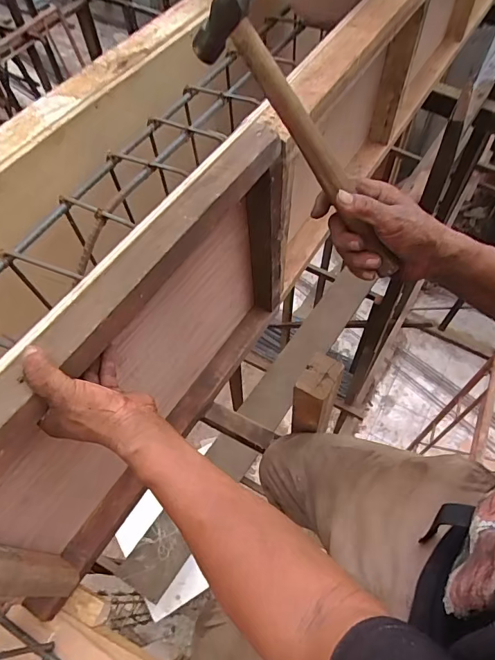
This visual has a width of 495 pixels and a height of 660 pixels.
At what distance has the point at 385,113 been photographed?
3.529ft

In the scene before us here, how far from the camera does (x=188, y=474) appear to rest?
365 millimetres

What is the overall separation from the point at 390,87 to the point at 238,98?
476mm

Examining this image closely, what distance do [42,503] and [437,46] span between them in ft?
5.279

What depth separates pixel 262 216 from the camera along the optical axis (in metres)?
0.669

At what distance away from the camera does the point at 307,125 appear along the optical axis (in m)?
0.399

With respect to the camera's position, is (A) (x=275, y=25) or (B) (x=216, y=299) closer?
(B) (x=216, y=299)

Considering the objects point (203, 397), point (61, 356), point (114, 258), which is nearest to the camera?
point (61, 356)

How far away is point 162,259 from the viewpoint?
1.570 feet

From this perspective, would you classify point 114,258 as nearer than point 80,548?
Yes

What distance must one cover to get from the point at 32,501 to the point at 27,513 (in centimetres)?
2.3

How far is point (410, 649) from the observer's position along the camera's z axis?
8.12 inches

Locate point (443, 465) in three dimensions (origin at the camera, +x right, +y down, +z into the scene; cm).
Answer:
(24.7, 17.1, 51.5)

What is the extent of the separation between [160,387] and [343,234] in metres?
0.400

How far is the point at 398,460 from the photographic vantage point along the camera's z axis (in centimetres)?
55.2

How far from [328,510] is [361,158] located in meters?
0.914

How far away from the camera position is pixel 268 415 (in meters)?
1.870

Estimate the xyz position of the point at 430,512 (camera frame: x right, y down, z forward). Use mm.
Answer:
(211, 211, 468)

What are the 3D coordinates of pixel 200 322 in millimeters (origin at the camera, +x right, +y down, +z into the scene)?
(-76, -10, 715)

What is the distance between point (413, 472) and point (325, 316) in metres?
1.693

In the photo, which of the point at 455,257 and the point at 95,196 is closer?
the point at 455,257

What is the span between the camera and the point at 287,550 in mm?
314

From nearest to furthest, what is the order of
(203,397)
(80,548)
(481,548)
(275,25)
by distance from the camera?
(481,548) < (80,548) < (203,397) < (275,25)
